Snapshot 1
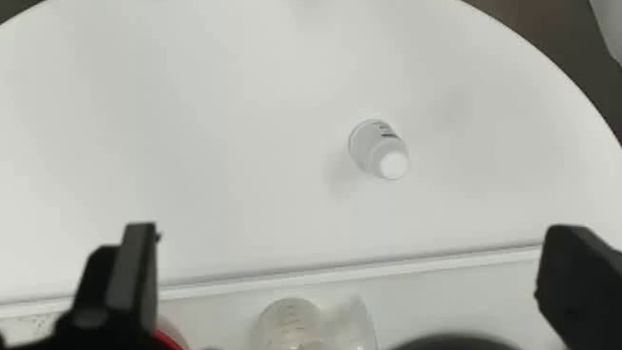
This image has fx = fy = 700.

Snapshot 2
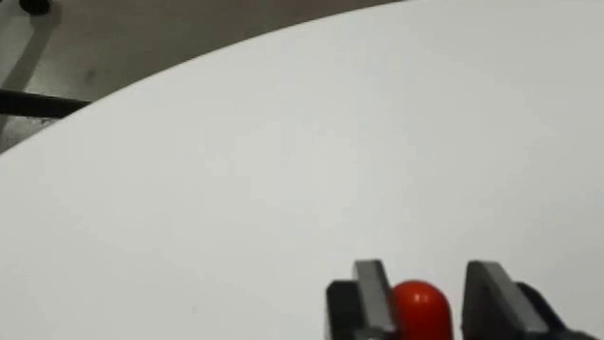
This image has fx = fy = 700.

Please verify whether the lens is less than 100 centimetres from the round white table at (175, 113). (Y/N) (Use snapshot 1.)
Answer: Y
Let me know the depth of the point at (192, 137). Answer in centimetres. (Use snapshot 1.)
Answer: 66.3
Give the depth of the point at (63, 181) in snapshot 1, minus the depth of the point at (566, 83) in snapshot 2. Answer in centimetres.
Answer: 30.5
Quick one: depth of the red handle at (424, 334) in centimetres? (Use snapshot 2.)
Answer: 15.9
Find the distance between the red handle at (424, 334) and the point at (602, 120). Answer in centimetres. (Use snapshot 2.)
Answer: 22.6
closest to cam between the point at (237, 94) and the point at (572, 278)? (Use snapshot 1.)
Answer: point at (572, 278)
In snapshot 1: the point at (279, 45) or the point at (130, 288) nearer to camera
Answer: point at (130, 288)
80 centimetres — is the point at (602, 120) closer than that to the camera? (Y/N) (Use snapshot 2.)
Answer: Y
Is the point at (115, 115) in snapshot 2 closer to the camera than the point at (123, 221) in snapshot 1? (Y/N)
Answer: Y
